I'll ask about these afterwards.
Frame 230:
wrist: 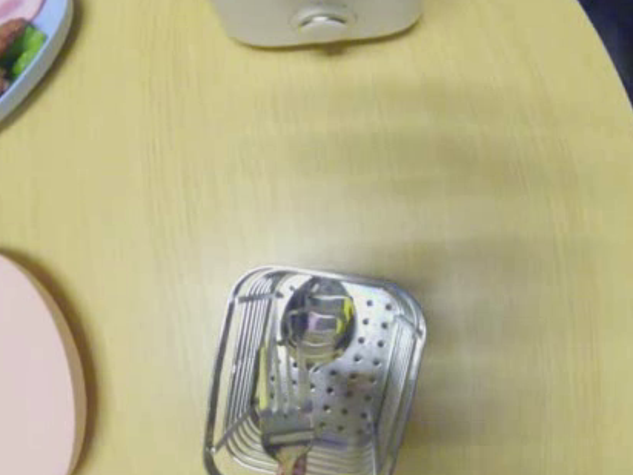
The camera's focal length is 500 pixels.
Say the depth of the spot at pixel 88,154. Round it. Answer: 32 cm.
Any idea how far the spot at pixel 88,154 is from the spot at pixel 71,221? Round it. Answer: 6 cm.
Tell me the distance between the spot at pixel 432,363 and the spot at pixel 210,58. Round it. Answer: 27 cm.
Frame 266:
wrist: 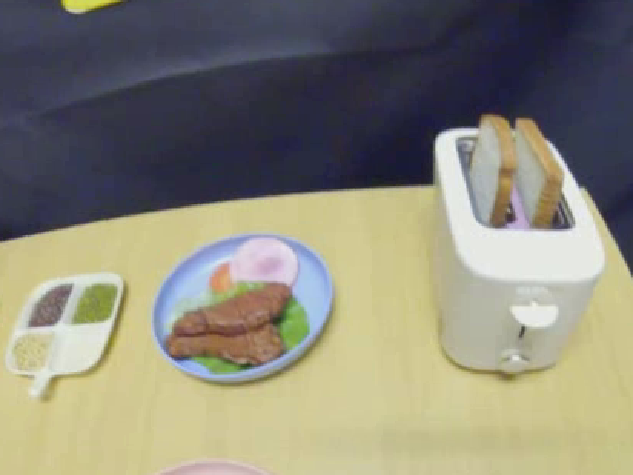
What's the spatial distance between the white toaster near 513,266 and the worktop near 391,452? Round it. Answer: 22 cm.
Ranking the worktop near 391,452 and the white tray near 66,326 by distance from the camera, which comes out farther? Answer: The white tray.
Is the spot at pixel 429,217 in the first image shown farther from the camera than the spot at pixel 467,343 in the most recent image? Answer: No.
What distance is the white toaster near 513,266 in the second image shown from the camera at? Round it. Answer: 36 cm.
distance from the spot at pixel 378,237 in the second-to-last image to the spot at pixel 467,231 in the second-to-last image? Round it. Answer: 5 cm.
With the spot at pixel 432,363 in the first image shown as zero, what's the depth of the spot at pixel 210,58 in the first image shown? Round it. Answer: 6 cm.
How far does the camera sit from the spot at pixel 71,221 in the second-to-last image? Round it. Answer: 31 cm.
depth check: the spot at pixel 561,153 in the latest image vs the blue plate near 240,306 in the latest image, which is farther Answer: The spot at pixel 561,153 in the latest image.
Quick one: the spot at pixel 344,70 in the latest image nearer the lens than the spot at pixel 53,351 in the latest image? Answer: No.
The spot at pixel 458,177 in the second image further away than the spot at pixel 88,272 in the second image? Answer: No.
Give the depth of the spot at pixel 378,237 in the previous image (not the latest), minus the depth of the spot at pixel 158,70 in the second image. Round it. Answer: -36 cm.
